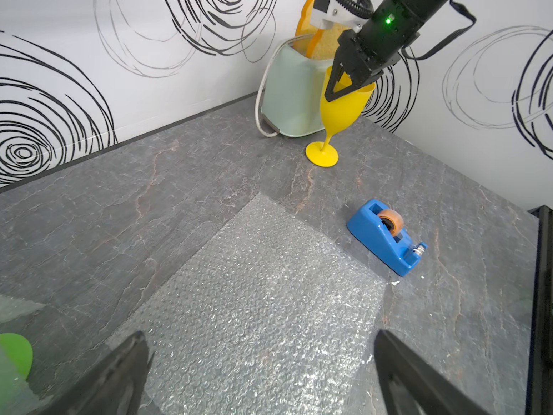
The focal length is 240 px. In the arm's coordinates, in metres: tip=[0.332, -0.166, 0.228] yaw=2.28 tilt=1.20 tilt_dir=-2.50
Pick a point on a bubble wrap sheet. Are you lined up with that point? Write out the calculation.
Bubble wrap sheet: at (256, 324)
Going straight down, the gripper lands at: (228, 394)
Error right in the picture ≈ 0.031 m
Error up in the picture ≈ 0.068 m
Picture right, in the arm's axes = (cos(yaw), sin(yaw)) = (cos(2.28), sin(2.28)) = (-0.651, 0.759)
Picture up, in the arm's axes = (-sin(yaw), cos(yaw)) = (-0.759, -0.651)
Move = error right × picture right + error up × picture up = 0.031 × (-0.651, 0.759) + 0.068 × (-0.759, -0.651) = (-0.072, -0.021) m
Target = tip + move = (0.332, -0.166) + (-0.072, -0.021) = (0.260, -0.187) m
Distance to move = √((-0.072)² + (-0.021)²) = 0.075 m
Lined up (within 0.02 m)? 0.075 ≥ 0.02, so no
